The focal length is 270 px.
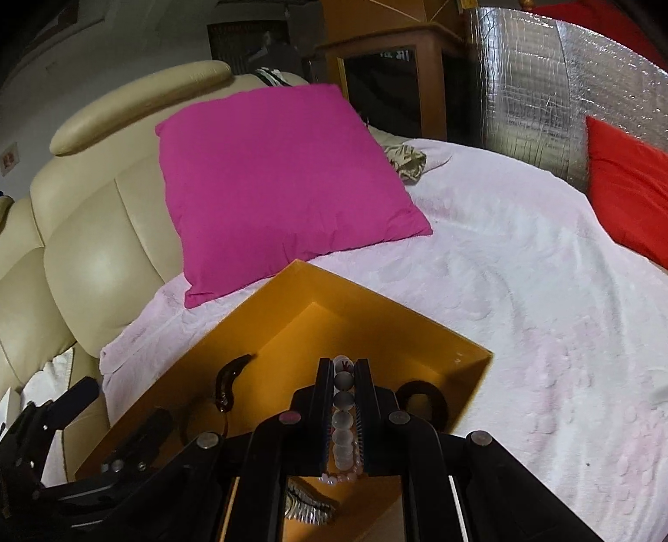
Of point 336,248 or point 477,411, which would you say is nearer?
point 477,411

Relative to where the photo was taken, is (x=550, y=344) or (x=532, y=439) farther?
(x=550, y=344)

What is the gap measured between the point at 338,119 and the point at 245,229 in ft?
0.823

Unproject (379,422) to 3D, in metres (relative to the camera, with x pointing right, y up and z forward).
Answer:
(0.013, -0.044, 0.068)

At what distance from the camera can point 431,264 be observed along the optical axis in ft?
1.103

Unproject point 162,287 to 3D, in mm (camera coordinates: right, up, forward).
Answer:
(-284, -20, 378)

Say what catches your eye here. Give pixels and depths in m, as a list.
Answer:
- pale pink cover (531, 272): 0.293 m

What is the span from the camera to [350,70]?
733 mm

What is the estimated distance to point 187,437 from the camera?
0.193 m

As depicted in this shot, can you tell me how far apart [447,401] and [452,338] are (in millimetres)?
54

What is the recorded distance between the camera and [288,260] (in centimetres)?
35.8

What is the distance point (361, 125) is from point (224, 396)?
1.521 ft

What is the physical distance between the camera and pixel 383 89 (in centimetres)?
72.3

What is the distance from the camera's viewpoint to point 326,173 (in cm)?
36.9

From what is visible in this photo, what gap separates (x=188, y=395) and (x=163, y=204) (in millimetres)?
335

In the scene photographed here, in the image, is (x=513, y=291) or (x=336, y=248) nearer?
(x=513, y=291)

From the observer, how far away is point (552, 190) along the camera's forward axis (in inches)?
14.85

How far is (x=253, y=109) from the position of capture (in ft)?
1.218
